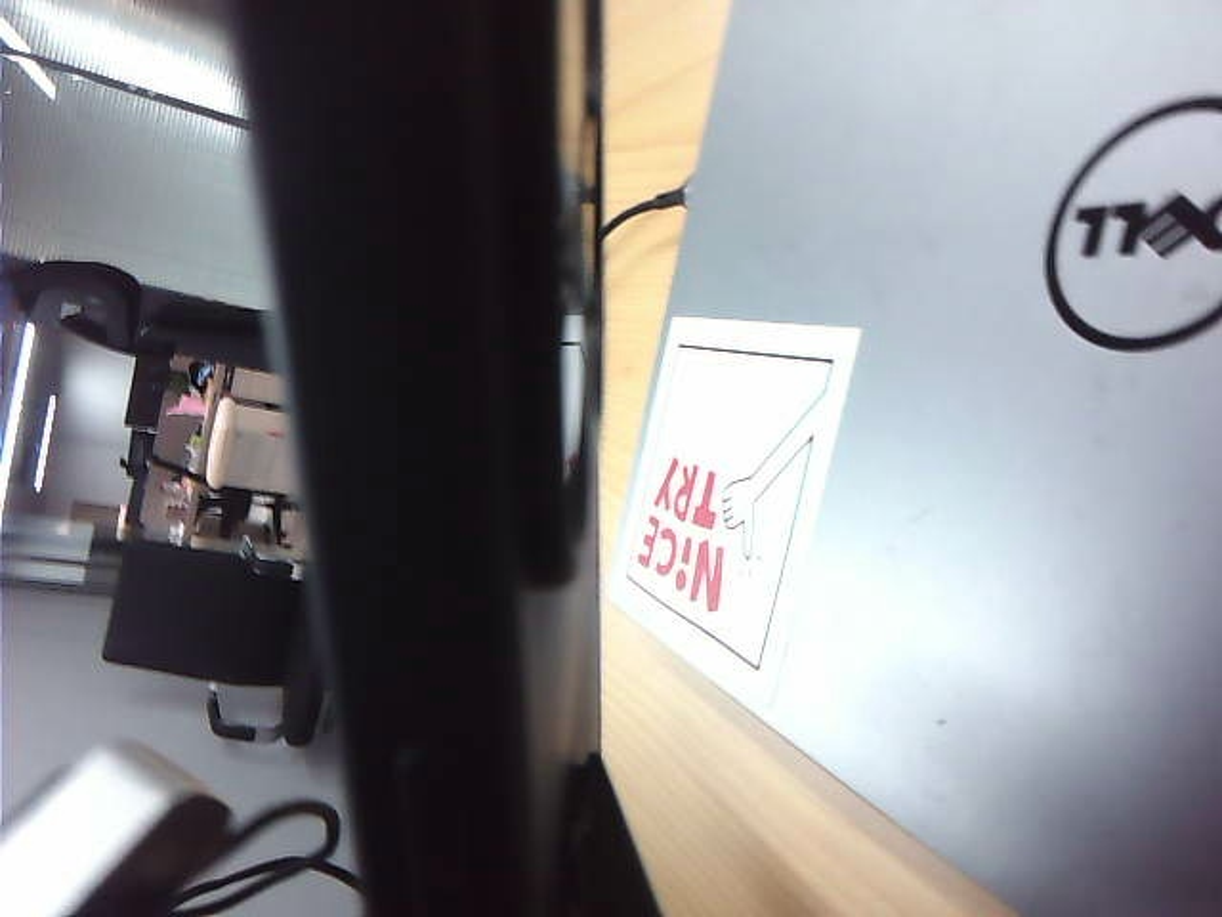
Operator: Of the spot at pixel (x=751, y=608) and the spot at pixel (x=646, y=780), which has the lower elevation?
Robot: The spot at pixel (x=646, y=780) is lower.
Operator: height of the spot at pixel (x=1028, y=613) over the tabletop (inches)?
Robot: It's 1.0 inches up.
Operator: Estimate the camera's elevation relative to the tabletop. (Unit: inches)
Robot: The camera is at 6.3 inches.
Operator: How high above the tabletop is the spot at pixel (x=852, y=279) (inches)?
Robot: Its height is 1.0 inches.
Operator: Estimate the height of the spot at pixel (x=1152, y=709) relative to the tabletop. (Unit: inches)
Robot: It's 1.0 inches up.
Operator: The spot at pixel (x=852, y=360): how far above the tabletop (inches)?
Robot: It's 1.0 inches up.
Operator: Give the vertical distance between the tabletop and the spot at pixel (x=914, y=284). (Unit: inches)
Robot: Its height is 1.0 inches.
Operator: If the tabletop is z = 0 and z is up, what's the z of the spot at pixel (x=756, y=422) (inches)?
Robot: Its height is 0.9 inches.
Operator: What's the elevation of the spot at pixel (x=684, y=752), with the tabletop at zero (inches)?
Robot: It's 0.0 inches up.
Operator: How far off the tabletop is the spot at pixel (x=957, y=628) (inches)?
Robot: It's 1.0 inches up.
